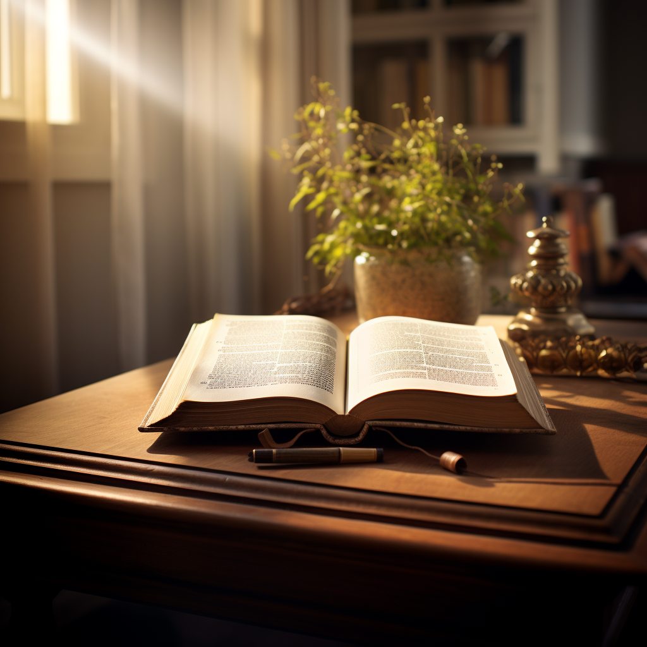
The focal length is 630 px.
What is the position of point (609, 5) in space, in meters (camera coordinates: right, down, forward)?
(1.87, -2.09, 4.14)

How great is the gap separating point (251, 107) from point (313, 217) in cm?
42

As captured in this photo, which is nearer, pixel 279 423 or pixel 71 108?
pixel 279 423

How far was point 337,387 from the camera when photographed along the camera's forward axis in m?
0.73

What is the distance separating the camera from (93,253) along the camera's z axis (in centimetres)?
154

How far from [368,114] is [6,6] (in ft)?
6.27

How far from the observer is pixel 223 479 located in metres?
0.57

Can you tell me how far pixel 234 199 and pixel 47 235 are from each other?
76 cm

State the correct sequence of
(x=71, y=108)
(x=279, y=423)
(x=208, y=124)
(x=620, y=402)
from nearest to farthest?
1. (x=279, y=423)
2. (x=620, y=402)
3. (x=71, y=108)
4. (x=208, y=124)

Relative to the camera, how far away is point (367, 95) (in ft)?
9.49

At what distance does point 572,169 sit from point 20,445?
12.0 ft

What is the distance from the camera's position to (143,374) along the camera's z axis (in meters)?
1.00

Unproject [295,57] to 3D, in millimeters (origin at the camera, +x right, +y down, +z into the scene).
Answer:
(-96, -905, 2146)

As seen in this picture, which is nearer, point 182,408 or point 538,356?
point 182,408

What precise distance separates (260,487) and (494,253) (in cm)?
80

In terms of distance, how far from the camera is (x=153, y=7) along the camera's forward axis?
1661 millimetres

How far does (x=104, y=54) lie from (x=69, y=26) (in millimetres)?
122

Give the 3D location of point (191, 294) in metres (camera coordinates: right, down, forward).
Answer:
(-0.38, -0.08, 1.82)

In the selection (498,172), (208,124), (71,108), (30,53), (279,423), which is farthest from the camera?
(498,172)

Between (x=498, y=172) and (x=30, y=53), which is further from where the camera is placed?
(x=498, y=172)

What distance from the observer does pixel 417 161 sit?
121 centimetres

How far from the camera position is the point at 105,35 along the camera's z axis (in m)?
1.49

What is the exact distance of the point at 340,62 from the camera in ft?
7.46
